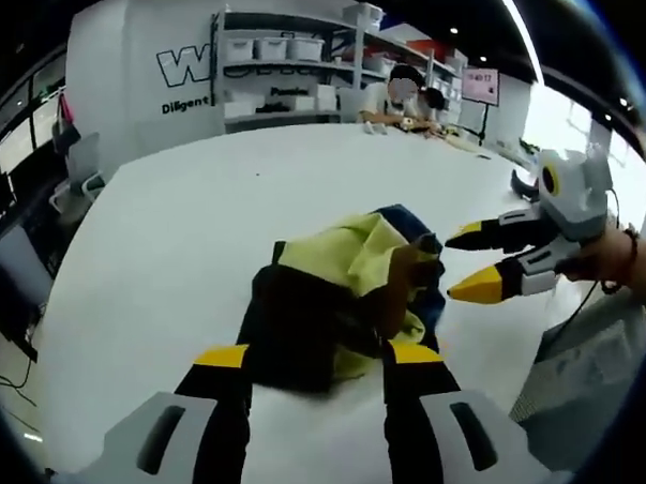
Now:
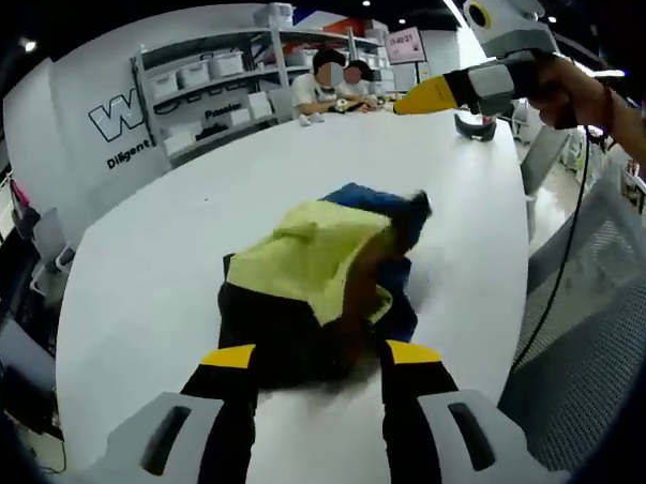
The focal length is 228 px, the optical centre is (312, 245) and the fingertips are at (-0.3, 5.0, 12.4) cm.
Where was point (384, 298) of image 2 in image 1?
[414, 327]
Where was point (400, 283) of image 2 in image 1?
[432, 319]
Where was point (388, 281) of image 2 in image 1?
[420, 311]
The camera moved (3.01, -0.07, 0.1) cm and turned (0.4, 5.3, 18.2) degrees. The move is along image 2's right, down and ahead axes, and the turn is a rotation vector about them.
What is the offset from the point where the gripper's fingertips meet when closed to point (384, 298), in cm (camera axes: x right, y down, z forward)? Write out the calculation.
Match in image 1: (414, 327)
Lens distortion: too large to triangulate
Depth by eye ≈ 19.0 cm
Right of the camera ≈ 6.3 cm
Down from the camera ≈ 4.7 cm
Offset = (right, down, depth) − fingertips = (6.3, 4.7, 19.0) − (-0.3, 5.0, 12.4) = (6.6, -0.3, 6.6) cm
Would closing now pinch that exact spot? no
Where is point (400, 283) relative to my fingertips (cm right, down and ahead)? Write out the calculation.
Match in image 1: (432, 319)
Lens distortion: too large to triangulate
Depth by eye ≈ 20.5 cm
Right of the camera ≈ 8.4 cm
Down from the camera ≈ 3.7 cm
Offset = (right, down, depth) − fingertips = (8.4, 3.7, 20.5) − (-0.3, 5.0, 12.4) = (8.7, -1.3, 8.1) cm
Would closing now pinch that exact spot? no
